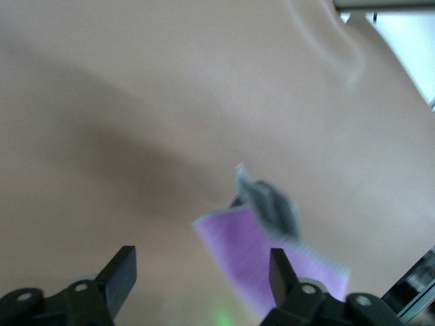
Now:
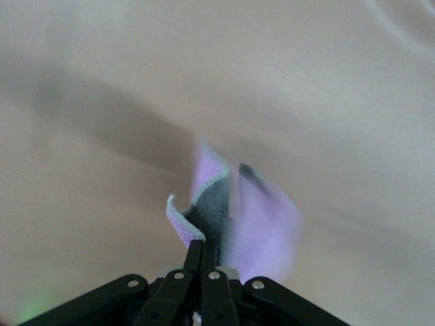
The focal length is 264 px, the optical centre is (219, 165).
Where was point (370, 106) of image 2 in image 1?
[285, 99]
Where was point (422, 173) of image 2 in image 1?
[323, 163]
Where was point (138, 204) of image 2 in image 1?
[48, 174]
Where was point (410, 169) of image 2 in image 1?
[313, 159]
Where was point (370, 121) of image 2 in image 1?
[284, 112]
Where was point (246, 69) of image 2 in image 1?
[174, 45]
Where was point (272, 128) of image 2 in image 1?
[196, 108]
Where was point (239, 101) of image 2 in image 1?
[165, 76]
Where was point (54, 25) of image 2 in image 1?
out of view
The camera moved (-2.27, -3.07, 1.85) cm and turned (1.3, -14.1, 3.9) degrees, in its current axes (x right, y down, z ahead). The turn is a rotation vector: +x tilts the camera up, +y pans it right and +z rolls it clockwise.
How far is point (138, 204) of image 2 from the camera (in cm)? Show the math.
Match in image 1: (48, 174)
Lens distortion: small
With the camera's turn undone = (48, 174) rotated by (-1.3, 14.1, -3.9) degrees = (130, 187)
Disparity in y = 187 - 204 = -17 px
Pixels from centre = 187 - 165 = 22 px
Depth = (focal length * move down - pixels from centre * move ahead) / disparity = (264 * (-3.07) - 22 * 1.85) / (-17) = (-810.48 - 40.7) / (-17) = -851.18 / (-17) = 50.1 cm
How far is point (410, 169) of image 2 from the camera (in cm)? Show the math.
Match in image 1: (313, 159)
Lens distortion: small
With the camera's turn undone = (313, 159) rotated by (-1.3, 14.1, -3.9) degrees = (394, 155)
Disparity in x = 394 - 410 = -16 px
Pixels from centre = 394 - 219 = 175 px
Depth = (focal length * move right - pixels from centre * move ahead) / disparity = (264 * (-2.27) - 175 * 1.85) / (-16) = (-599.28 - 323.75) / (-16) = -923.03 / (-16) = 57.7 cm
